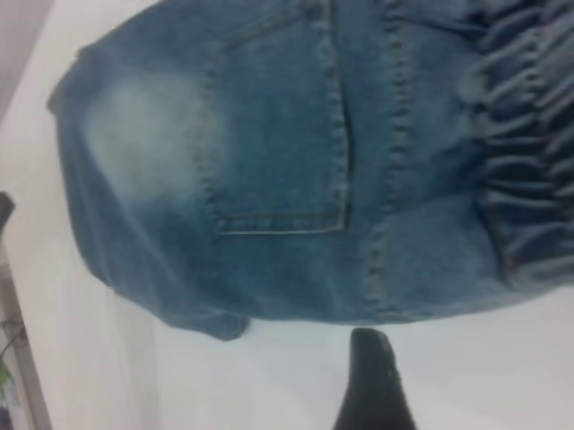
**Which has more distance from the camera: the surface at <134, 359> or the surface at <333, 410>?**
The surface at <134, 359>

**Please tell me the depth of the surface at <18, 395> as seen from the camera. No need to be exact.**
63 inches

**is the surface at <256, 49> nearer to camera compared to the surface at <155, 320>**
Yes

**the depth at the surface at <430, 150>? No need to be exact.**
9 inches

